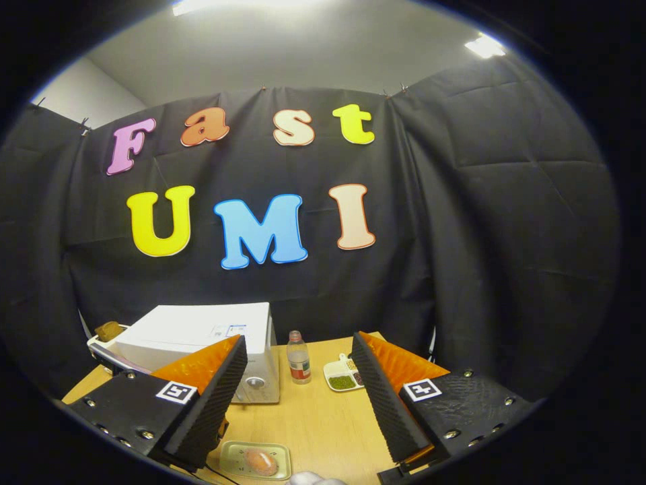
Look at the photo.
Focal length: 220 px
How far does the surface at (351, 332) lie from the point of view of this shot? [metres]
The surface at (351, 332) sits about 0.863 meters away.
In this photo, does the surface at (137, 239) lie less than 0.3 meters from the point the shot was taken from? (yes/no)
No
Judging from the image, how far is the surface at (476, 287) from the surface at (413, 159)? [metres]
They're about 0.680 meters apart.
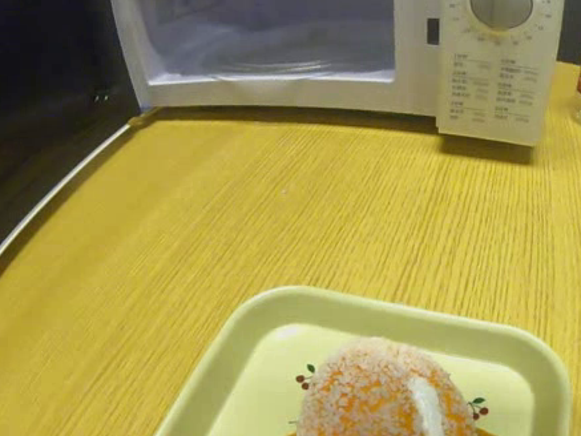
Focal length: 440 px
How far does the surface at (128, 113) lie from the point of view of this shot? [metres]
The surface at (128, 113) sits about 0.401 meters away.
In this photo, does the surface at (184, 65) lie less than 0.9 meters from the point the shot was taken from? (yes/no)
Yes
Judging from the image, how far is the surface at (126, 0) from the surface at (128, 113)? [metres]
They're about 0.131 meters apart.
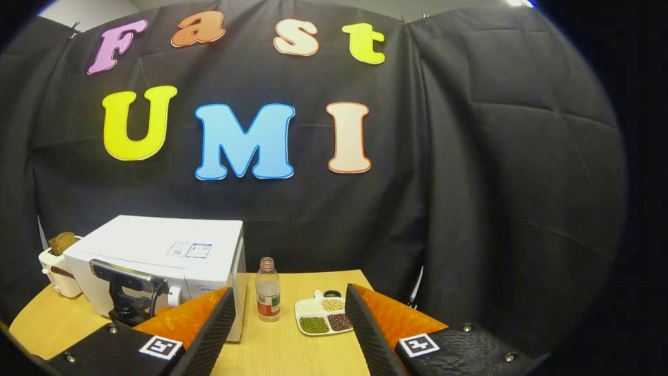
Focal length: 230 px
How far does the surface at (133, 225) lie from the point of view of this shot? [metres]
The surface at (133, 225) sits about 0.411 meters away.
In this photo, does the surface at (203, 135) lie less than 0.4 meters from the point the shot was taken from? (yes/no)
No
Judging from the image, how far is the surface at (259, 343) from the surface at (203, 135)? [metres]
They're about 0.716 meters apart.
